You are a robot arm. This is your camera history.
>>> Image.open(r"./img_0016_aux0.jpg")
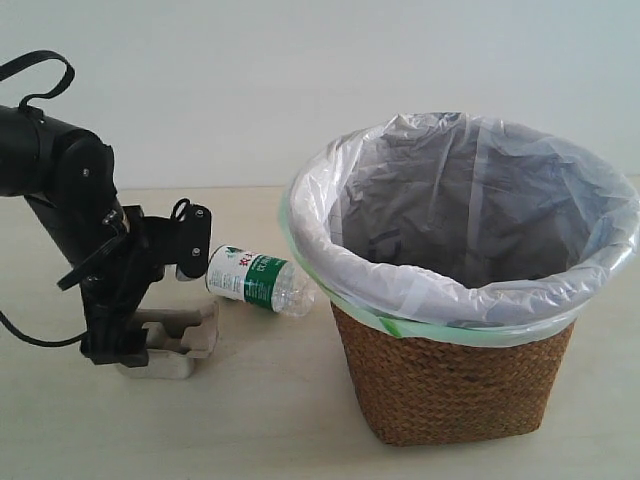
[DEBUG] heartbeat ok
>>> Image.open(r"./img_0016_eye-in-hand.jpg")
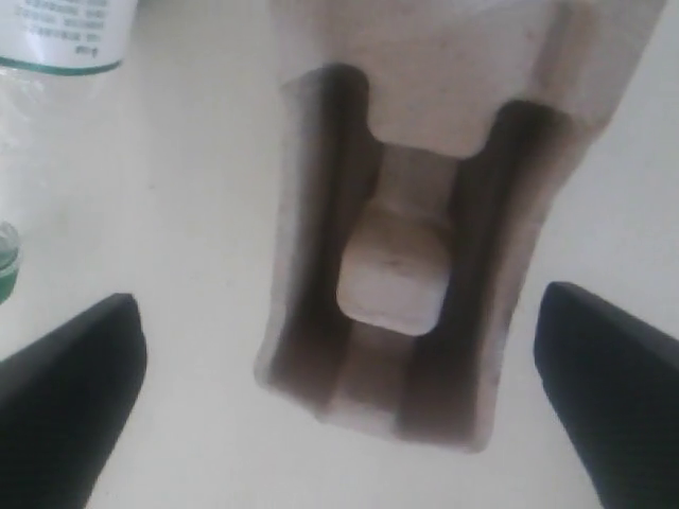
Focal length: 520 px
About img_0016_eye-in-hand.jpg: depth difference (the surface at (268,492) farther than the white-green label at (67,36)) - 107 mm
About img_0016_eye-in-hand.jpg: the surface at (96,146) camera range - 191 mm
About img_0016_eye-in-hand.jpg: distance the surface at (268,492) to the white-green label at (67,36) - 199 mm
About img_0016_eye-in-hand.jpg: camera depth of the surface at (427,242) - 126 mm
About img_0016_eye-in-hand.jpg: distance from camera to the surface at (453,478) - 207 mm
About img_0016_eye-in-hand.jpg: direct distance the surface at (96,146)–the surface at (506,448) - 187 mm
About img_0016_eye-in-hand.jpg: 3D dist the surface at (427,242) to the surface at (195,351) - 129 mm
